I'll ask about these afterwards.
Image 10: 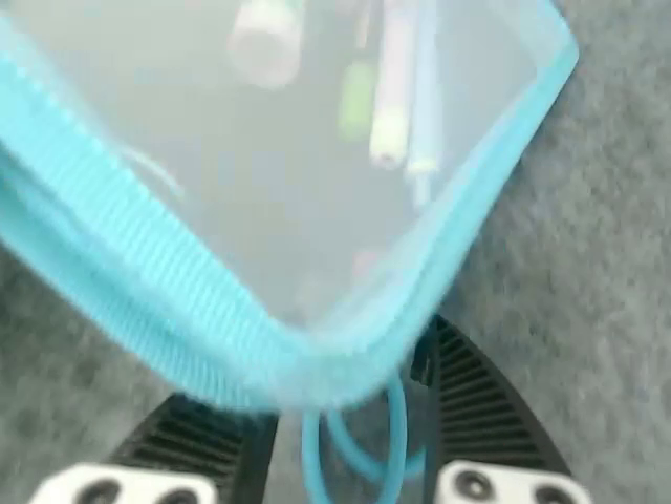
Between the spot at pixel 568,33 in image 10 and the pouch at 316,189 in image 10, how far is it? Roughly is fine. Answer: About 14 cm apart.
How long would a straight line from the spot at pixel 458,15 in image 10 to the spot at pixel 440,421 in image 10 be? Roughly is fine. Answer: Looks like 17 cm.
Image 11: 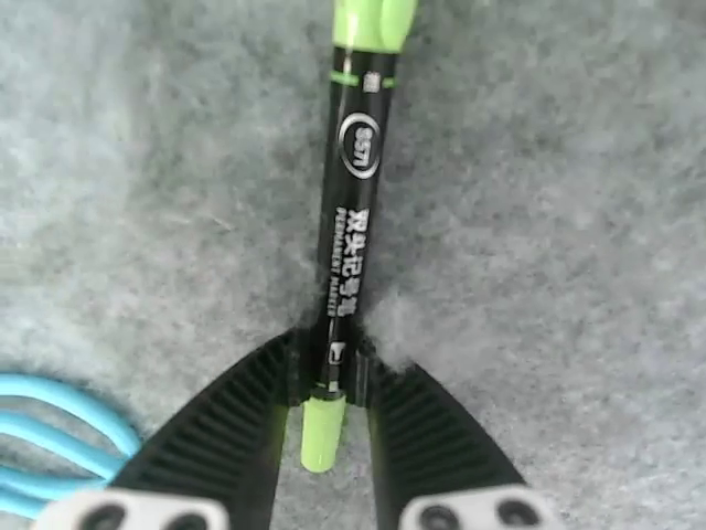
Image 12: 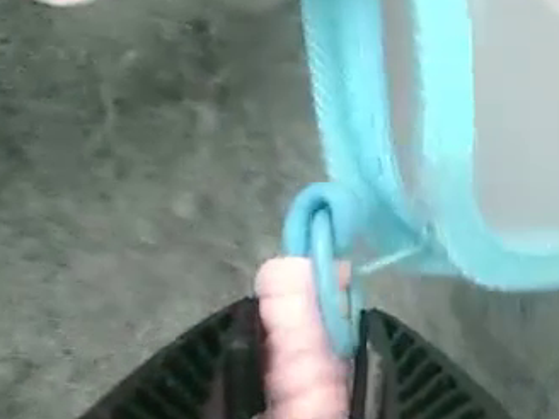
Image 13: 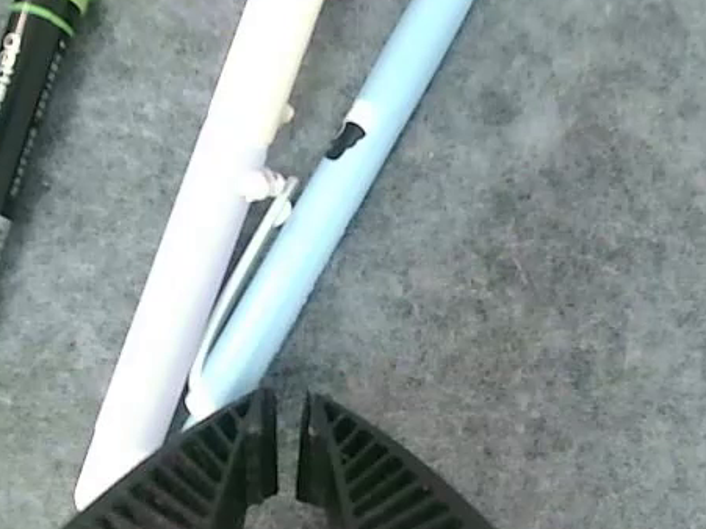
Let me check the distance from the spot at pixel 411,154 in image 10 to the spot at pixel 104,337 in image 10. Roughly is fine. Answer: I'd say 13 cm.
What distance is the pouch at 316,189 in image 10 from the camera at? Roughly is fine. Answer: It's about 18 cm away.
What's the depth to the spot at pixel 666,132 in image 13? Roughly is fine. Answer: It's about 15 cm away.
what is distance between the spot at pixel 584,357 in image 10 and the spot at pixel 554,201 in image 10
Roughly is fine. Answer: 6 cm or so.
